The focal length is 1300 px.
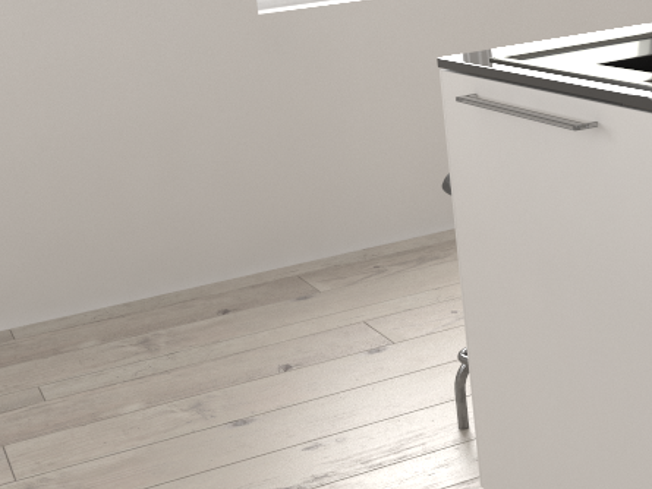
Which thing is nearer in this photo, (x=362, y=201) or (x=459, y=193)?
(x=459, y=193)

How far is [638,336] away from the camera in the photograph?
1789 mm

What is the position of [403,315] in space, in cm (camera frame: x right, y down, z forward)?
(22, 19, 368)

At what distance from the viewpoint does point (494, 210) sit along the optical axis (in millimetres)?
2126

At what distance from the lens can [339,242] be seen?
14.3 feet

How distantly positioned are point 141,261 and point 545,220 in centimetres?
236

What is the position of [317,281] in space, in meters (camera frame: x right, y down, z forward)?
(-0.02, 0.11, 4.09)

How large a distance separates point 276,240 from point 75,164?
2.29 ft

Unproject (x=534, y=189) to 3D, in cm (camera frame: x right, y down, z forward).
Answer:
(32, -8, 198)

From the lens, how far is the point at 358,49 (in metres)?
4.25

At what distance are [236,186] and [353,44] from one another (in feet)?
1.97

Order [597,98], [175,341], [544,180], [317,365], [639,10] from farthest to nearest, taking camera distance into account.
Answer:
[639,10] > [175,341] > [317,365] > [544,180] > [597,98]

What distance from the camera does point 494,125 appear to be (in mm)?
2062

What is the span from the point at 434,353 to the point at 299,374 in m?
0.34

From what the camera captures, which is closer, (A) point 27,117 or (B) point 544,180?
(B) point 544,180

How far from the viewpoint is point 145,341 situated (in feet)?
12.3

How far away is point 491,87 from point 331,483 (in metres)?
1.04

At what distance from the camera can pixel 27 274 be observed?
159 inches

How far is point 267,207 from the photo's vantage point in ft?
14.0

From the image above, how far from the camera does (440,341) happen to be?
3445 millimetres

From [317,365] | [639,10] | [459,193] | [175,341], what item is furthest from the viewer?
[639,10]

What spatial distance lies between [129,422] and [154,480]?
1.15 feet

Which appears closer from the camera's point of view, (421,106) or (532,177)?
(532,177)
